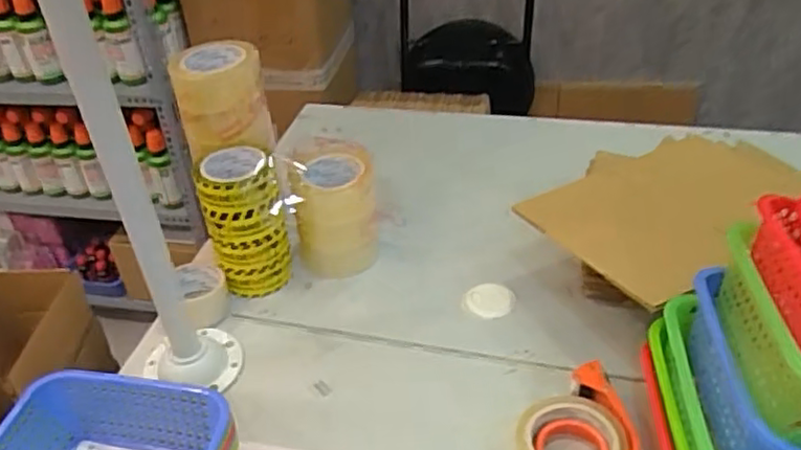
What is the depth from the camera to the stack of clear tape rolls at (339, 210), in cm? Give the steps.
Edges: (327, 145), (346, 278)
Real size parallel to the image plane ≈ 19.1 cm
Size in pixels = sqrt((346 - 327)^2 + (278 - 145)^2) = 134 px
Focal length ≈ 690 px
Distance = focal length * real size / size in pixels = 690 * 19.1 / 134 = 98.4 cm
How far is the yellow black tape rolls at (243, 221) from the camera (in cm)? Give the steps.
Edges: (229, 147), (264, 297)
Real size parallel to the image plane ≈ 21.2 cm
Size in pixels = sqrt((264 - 229)^2 + (297 - 147)^2) = 154 px
Distance = focal length * real size / size in pixels = 690 * 21.2 / 154 = 95.0 cm
